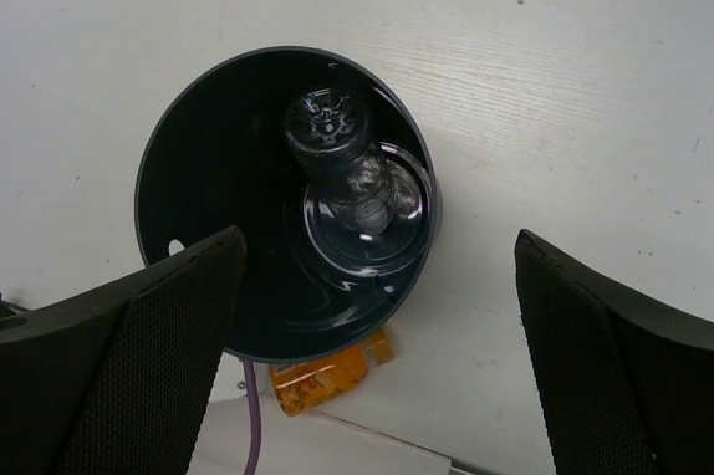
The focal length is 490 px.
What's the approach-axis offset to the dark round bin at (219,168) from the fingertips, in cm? ~16.5 cm
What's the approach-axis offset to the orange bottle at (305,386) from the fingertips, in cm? ~6.1 cm
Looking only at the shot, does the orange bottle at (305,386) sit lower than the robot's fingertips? yes
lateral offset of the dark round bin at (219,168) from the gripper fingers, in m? left by 0.133 m
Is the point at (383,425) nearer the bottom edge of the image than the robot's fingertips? yes
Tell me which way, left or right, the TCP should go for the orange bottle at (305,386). left
